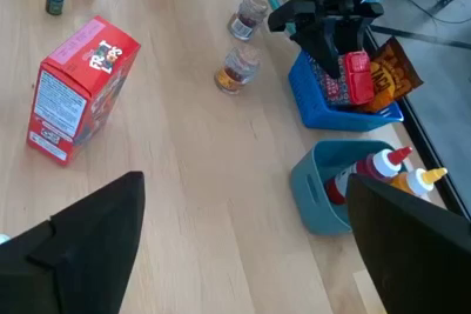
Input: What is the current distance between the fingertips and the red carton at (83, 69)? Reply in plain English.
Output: That's about 7.8in.
